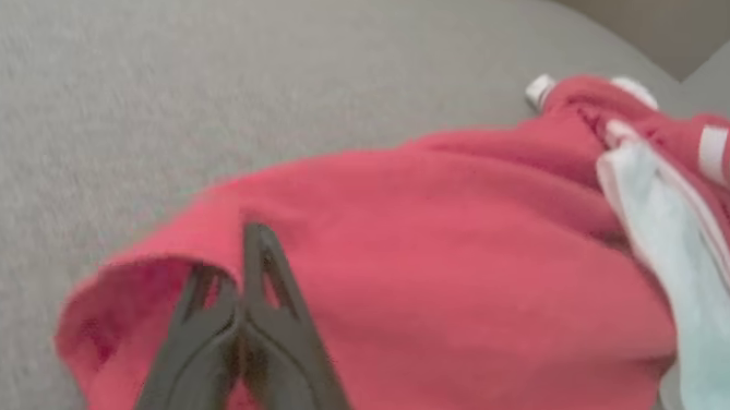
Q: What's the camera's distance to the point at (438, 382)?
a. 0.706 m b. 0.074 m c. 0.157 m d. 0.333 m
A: c
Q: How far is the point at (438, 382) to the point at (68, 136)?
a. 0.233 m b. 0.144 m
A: b
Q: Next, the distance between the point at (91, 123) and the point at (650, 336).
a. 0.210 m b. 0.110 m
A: a
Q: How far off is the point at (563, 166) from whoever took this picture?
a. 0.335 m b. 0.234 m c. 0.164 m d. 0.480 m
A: b
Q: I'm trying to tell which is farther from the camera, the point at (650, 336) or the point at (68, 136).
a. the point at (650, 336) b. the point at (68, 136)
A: a
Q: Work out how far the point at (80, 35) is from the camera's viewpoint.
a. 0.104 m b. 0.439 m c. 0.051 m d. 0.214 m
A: d
